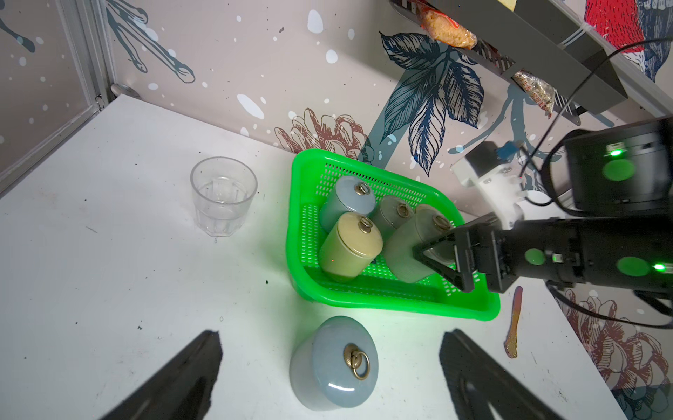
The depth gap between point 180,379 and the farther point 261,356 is 9 inches.
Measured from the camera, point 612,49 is 16 inches away.
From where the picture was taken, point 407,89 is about 20 inches away.
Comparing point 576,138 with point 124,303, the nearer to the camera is point 576,138.
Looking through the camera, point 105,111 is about 16 inches away.
